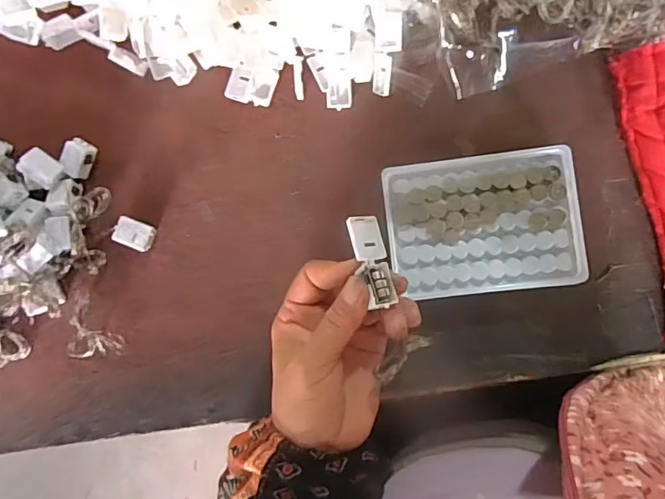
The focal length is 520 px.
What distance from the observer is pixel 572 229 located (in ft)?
1.129

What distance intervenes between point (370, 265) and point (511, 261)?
11.2cm

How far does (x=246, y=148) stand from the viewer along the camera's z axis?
403 mm

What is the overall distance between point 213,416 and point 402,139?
0.252 metres

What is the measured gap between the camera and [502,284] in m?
0.352

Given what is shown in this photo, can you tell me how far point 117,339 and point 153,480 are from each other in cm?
92.1

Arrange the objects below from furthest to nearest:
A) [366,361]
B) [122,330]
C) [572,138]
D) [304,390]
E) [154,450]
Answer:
[154,450] > [122,330] > [572,138] > [366,361] > [304,390]

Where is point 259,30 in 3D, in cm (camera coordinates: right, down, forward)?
(-5.3, -16.0, 37.9)

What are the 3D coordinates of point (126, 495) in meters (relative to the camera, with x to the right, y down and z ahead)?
(-0.457, 0.547, 1.173)

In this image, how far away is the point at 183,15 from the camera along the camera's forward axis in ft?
1.247

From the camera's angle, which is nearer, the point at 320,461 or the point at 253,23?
the point at 320,461

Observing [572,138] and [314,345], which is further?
[572,138]

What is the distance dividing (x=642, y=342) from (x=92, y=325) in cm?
40.4

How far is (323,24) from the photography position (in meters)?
0.374

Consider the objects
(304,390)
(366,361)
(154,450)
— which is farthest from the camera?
(154,450)

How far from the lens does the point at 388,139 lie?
0.379 metres

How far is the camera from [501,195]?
0.350m

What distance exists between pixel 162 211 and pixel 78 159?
7.3 cm

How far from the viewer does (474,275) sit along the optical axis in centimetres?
35.4

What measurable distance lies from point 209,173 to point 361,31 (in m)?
0.157

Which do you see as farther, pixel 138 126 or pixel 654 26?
pixel 138 126

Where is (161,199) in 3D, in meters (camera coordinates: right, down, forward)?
(-0.132, -0.039, 0.408)

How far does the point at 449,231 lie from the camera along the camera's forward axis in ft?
1.160
